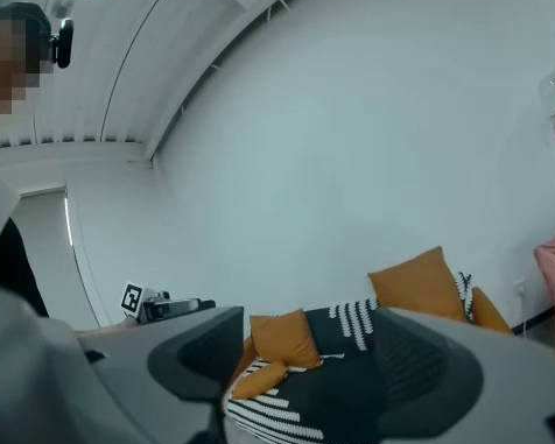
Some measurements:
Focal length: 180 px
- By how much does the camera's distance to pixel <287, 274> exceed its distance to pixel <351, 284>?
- 241 mm
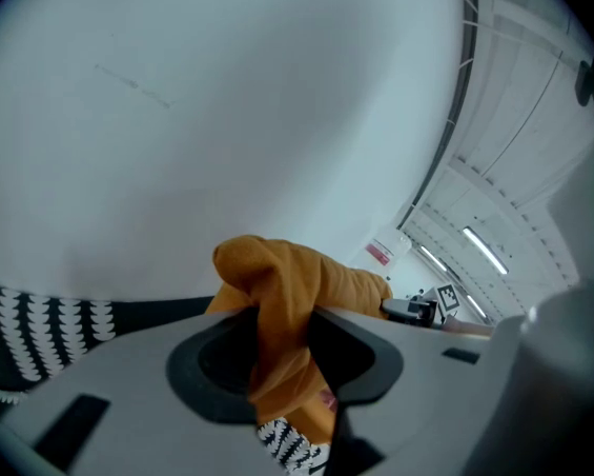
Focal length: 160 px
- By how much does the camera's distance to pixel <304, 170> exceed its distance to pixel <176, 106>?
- 206 mm
